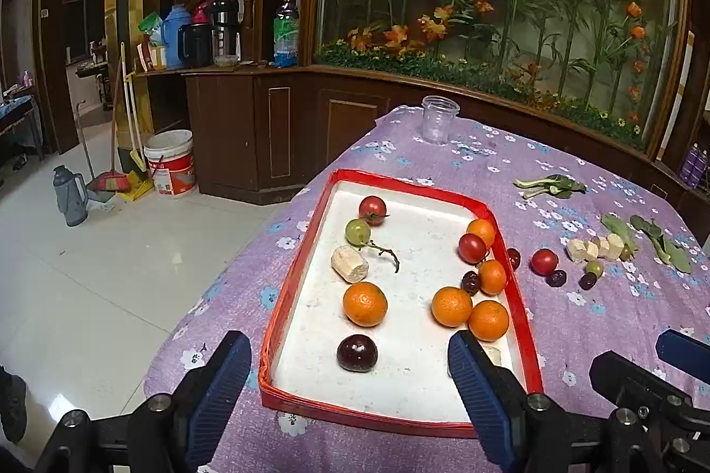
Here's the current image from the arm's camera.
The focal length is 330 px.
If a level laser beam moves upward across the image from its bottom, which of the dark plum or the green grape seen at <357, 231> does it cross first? the dark plum
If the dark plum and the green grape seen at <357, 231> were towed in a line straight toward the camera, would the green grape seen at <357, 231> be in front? no
